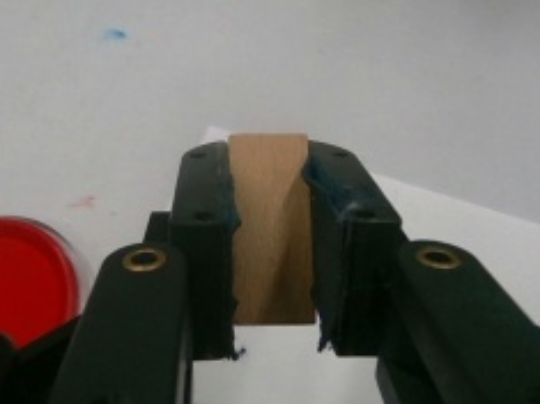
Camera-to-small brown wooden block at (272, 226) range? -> Around 10.2cm
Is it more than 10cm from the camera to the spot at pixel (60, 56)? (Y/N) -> Y
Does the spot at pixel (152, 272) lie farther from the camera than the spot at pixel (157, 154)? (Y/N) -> N
